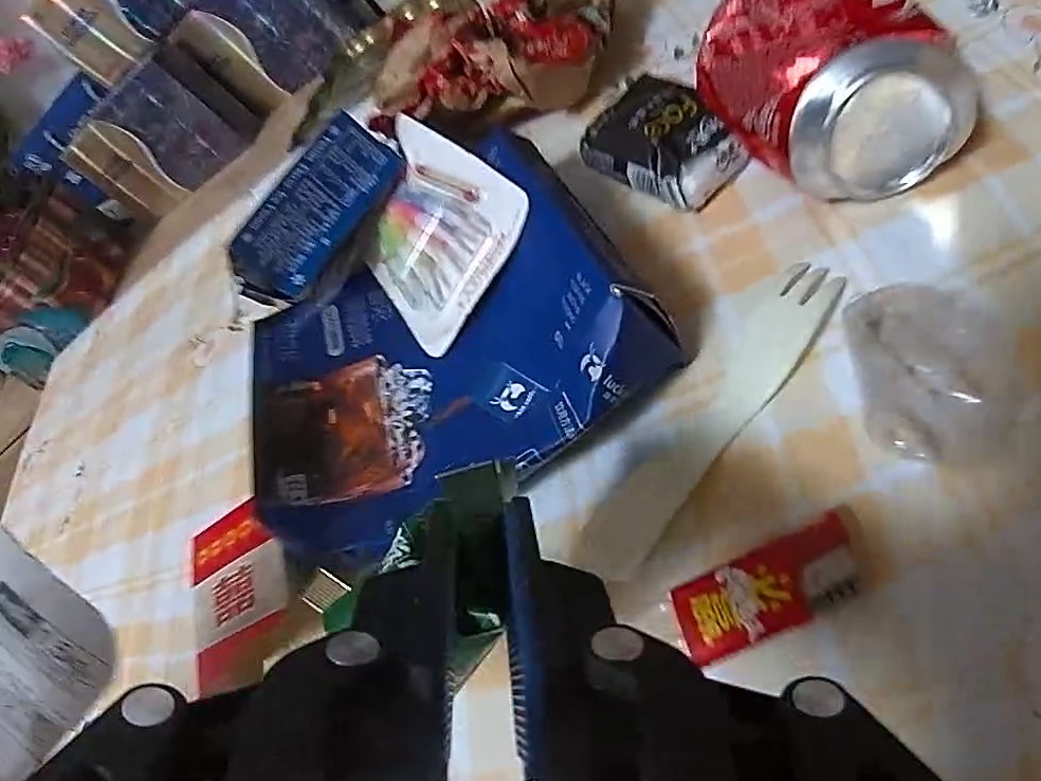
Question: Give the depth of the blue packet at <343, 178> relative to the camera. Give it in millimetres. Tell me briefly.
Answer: The depth is 280 mm.

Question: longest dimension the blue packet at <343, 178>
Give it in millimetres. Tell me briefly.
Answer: I'd put the blue packet at <343, 178> at 91 mm.

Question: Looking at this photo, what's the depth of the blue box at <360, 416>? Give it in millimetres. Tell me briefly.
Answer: Close to 237 mm.

